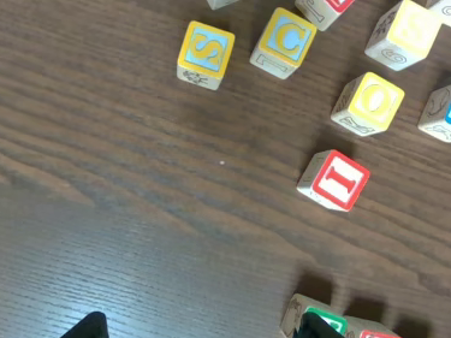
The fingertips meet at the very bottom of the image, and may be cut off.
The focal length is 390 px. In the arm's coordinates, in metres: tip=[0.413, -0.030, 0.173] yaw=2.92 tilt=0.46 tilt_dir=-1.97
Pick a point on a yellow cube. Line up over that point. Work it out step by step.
Yellow cube: pixel (208, 42)
Spot straight below the gripper: (173, 245)
Offset right in the image ≈ 0.019 m
Offset up in the image ≈ 0.129 m
Image right, in the arm's axes = (cos(yaw), sin(yaw)) = (cos(2.92), sin(2.92)) = (-0.976, 0.220)
Image up, in the arm's axes = (-sin(yaw), cos(yaw)) = (-0.220, -0.976)
Move = offset right × image right + offset up × image up = 0.019 × (-0.976, 0.220) + 0.129 × (-0.220, -0.976) = (-0.047, -0.122) m
Goal = tip + move = (0.413, -0.030) + (-0.047, -0.122) = (0.366, -0.152) m
Distance to move = √((-0.047)² + (-0.122)²) = 0.131 m
Lined up to begin with (within 0.02 m)? 0.131 ≥ 0.02, so no
